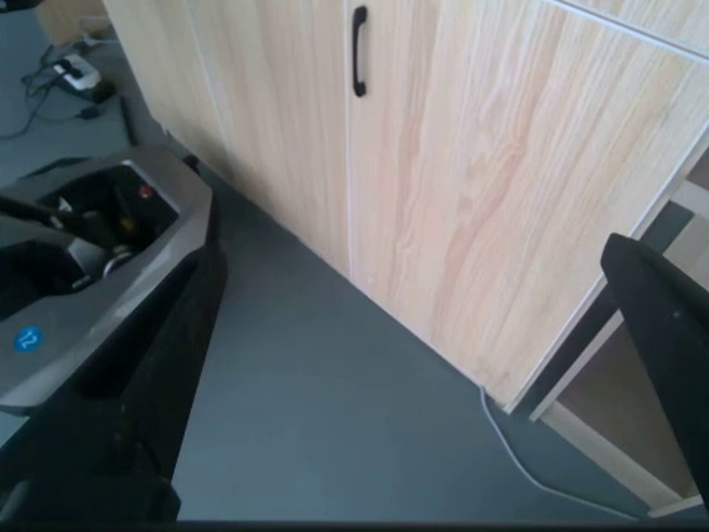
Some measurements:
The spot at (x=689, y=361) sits 9 cm from the camera.
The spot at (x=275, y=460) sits 94 cm from the camera.
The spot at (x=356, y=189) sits 84 cm from the camera.
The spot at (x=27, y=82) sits 154 cm from the camera.
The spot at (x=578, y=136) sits 50 cm from the camera.
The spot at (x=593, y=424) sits 88 cm from the camera.
